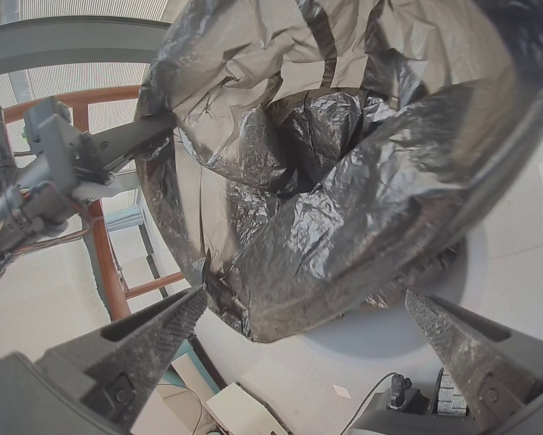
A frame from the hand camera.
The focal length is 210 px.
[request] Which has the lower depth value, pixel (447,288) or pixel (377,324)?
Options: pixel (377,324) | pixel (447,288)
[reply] pixel (447,288)
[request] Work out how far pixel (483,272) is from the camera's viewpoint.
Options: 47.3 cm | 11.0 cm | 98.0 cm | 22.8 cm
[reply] 22.8 cm
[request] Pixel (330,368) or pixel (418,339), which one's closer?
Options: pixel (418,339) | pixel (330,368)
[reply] pixel (418,339)
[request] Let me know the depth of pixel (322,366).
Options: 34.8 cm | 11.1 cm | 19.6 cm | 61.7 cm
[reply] 61.7 cm
